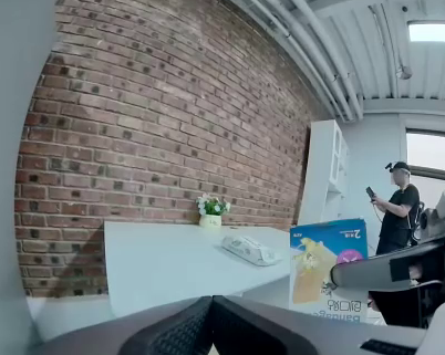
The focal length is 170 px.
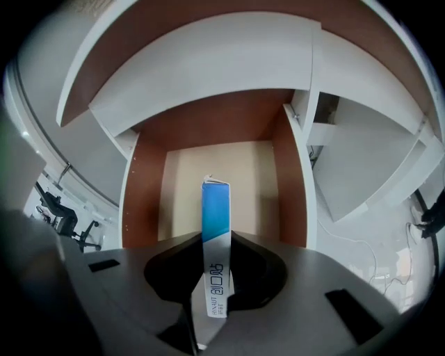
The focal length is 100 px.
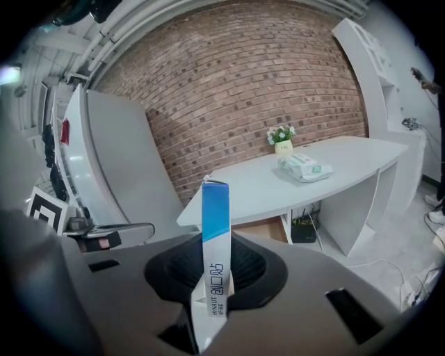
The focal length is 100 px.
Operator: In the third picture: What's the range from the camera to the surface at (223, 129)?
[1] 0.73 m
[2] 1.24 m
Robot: 1
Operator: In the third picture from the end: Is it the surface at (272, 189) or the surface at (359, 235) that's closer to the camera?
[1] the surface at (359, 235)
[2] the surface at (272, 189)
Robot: 1
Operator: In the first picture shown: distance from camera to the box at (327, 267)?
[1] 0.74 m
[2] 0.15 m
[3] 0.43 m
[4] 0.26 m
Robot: 2
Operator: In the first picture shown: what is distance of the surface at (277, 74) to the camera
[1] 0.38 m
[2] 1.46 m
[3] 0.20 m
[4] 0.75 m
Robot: 2
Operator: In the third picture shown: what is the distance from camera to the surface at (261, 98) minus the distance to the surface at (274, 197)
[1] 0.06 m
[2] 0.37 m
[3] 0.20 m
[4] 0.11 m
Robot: 2
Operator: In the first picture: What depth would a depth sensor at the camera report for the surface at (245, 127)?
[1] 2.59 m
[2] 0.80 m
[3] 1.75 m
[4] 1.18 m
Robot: 4
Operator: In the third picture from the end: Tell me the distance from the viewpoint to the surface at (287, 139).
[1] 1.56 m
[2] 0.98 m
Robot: 1
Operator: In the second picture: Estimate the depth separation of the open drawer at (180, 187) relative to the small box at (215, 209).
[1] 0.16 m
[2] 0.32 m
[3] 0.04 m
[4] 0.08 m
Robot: 1
